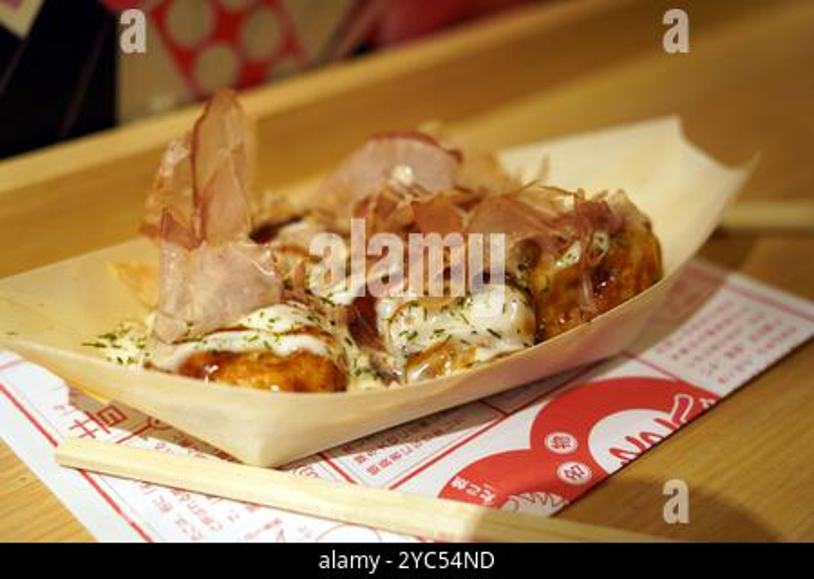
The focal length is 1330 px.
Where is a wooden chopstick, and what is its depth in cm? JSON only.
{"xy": [322, 498], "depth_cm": 39.1}
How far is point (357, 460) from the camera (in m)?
0.42
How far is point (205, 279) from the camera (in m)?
0.42
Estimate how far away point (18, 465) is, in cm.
41.2
